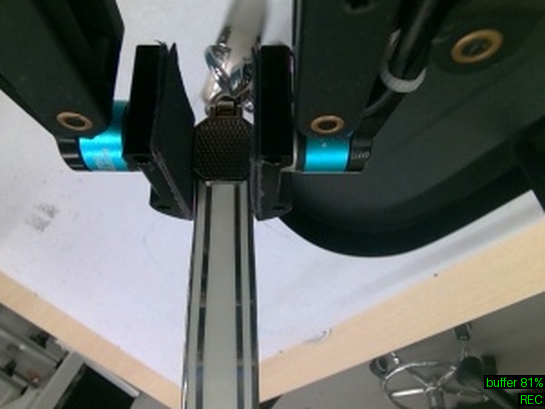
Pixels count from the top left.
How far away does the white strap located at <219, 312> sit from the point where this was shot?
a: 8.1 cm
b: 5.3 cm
a
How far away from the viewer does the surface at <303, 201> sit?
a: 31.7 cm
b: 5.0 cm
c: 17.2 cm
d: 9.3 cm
a
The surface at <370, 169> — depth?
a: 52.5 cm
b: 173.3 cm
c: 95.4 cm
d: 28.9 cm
d
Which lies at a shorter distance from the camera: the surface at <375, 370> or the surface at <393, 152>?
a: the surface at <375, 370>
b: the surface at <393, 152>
b
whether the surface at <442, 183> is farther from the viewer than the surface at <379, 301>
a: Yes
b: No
b
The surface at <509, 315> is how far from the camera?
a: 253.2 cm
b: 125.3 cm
b
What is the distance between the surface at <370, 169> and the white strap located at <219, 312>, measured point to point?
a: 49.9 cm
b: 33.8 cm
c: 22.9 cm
c
